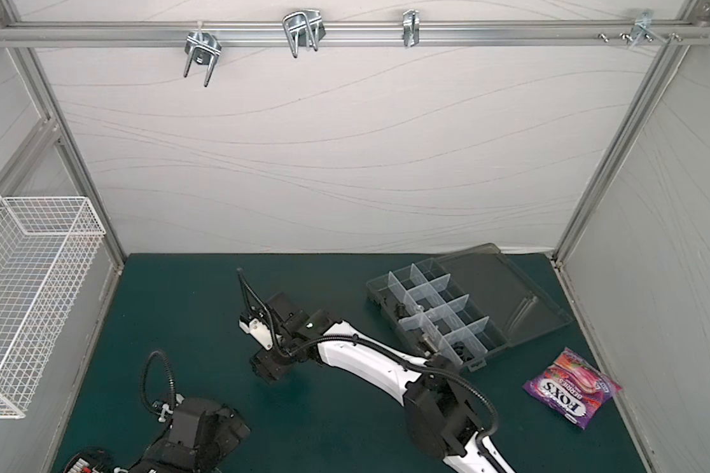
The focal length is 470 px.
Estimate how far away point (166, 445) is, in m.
0.641
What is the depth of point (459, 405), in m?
0.672
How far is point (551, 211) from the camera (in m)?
1.178
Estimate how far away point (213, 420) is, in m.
0.666
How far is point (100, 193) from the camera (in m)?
1.117
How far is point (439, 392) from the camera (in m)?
0.695
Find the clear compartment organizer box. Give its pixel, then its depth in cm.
(472, 299), 110.8 cm
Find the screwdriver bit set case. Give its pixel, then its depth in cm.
(84, 469), 86.1 cm
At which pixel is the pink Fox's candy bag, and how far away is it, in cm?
(574, 388), 96.6 cm
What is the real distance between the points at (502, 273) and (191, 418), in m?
0.916
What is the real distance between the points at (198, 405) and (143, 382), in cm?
11.5
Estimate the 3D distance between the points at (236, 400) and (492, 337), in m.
0.598
